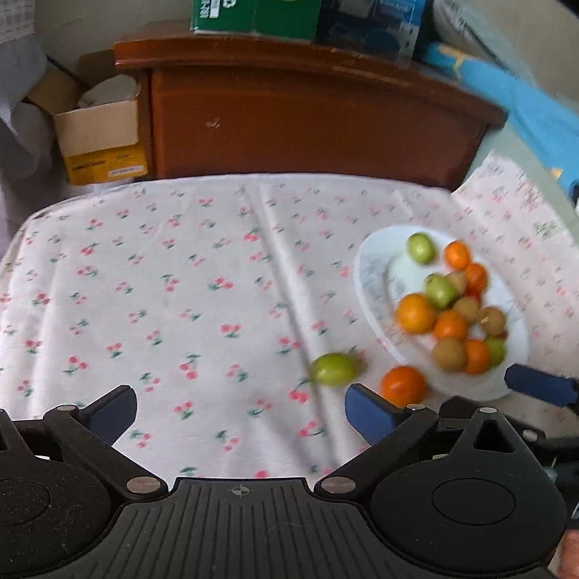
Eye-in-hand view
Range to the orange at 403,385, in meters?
0.202 m

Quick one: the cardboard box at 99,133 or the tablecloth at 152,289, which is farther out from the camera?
the cardboard box

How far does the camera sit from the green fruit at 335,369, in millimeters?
212 mm

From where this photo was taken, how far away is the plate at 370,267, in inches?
11.2 in

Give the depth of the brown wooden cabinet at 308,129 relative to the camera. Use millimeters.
330 mm

